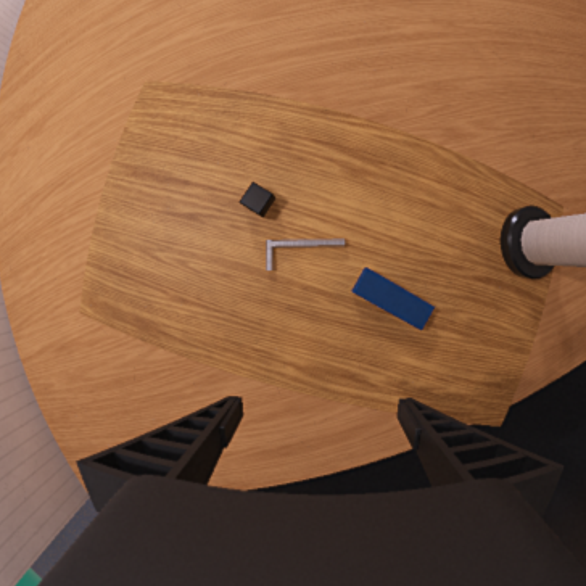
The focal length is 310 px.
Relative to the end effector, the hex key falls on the left.
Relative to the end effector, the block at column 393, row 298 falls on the right.
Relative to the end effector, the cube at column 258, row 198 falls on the left.
